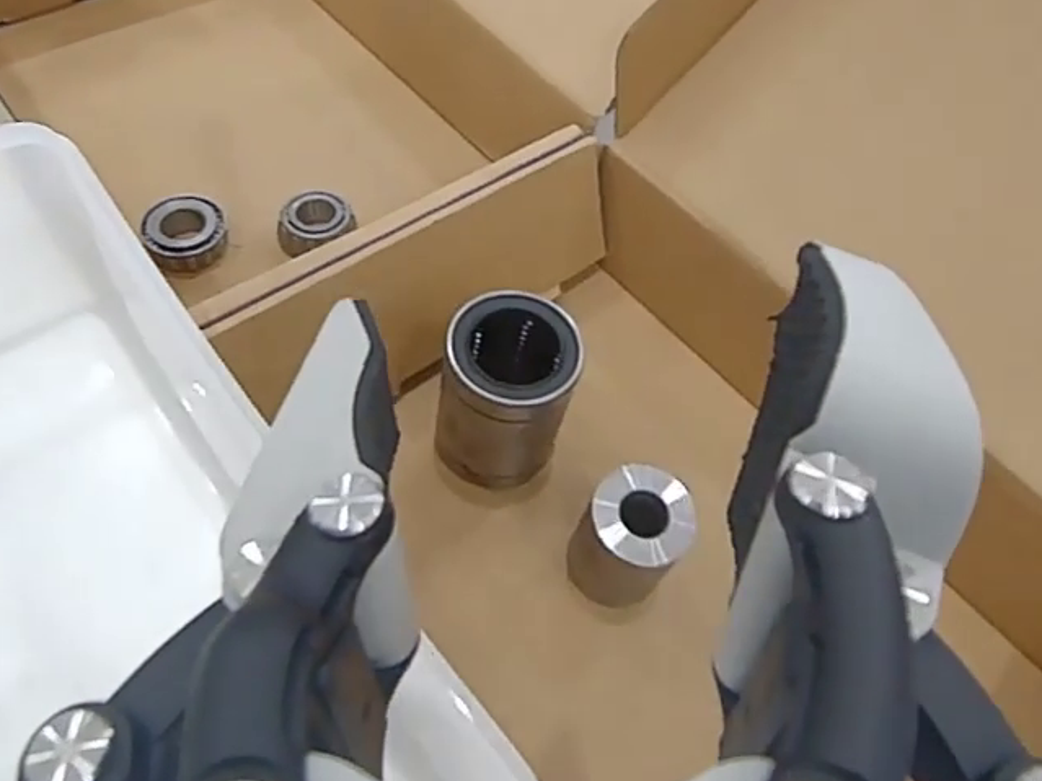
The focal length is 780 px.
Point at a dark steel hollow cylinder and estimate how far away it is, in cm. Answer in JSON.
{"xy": [509, 395], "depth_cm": 26.8}
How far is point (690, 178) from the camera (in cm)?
34.3
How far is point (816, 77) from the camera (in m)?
0.336
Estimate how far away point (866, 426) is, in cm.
8.9
